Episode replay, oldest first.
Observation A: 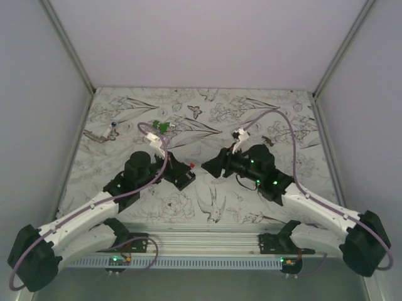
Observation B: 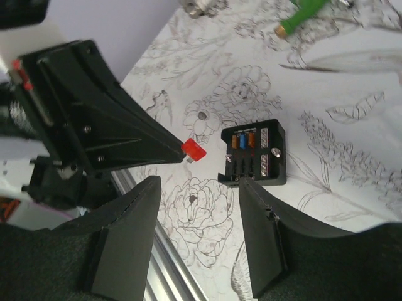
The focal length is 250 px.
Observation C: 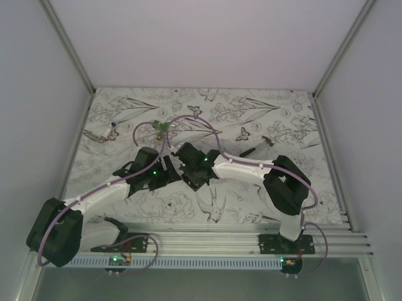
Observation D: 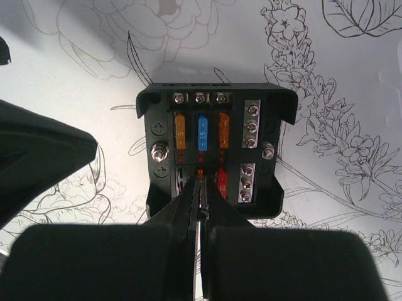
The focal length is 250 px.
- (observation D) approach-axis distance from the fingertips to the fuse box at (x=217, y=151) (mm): 16
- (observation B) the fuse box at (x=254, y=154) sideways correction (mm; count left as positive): -77
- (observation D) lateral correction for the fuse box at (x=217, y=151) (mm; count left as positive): -14
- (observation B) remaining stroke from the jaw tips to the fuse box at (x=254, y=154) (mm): 134
